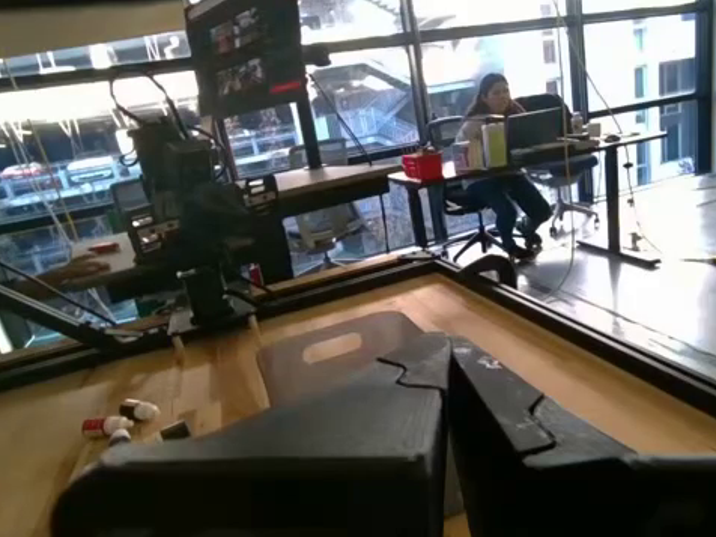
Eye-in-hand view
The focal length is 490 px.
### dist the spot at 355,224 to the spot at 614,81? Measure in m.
2.67

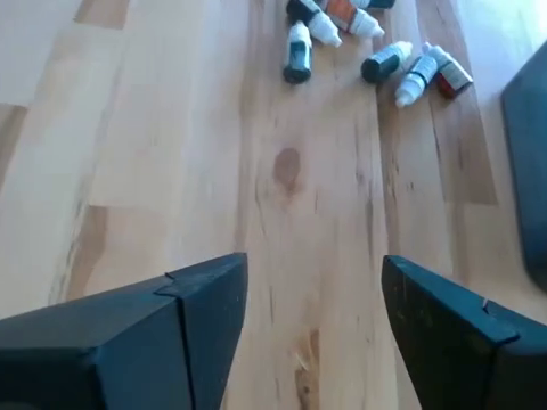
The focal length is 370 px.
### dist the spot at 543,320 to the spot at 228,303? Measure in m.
0.24

